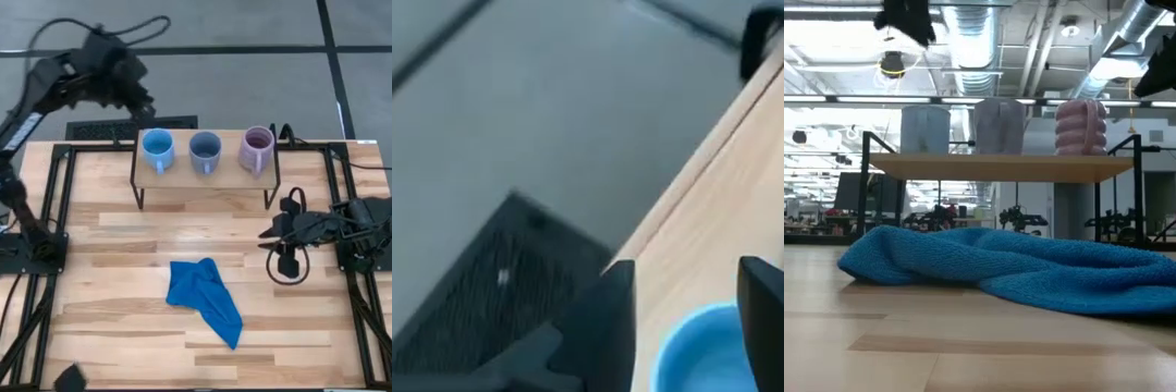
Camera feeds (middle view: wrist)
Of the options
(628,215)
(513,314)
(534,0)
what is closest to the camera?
(513,314)

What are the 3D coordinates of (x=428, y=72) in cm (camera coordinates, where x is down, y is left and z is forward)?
(-47.8, 60.9, 193.3)

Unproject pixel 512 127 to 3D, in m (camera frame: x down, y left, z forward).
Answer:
(-0.239, 0.259, 1.722)

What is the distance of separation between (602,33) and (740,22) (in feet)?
1.689

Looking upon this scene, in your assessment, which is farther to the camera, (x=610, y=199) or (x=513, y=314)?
(x=610, y=199)

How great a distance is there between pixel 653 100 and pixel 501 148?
0.546m

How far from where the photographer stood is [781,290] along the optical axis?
84mm

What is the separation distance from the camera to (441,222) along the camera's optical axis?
160.7cm

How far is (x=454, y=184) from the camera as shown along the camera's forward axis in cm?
166.4

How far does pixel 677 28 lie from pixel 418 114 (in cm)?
101.0

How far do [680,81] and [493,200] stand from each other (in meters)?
0.755

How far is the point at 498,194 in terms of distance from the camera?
63.29 inches

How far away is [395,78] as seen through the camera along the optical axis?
6.422 ft

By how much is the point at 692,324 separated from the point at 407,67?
6.443ft

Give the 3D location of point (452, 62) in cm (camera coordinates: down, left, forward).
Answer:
(-52.0, 51.9, 193.3)

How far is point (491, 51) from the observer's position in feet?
6.283

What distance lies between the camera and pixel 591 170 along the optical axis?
62.25 inches

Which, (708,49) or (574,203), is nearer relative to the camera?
(574,203)

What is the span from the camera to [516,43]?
6.243 ft

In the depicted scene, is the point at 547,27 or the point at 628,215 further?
the point at 547,27

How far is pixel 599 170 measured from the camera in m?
1.575

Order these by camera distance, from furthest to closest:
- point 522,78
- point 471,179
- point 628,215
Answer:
point 522,78
point 471,179
point 628,215

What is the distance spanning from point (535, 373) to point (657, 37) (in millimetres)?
1841
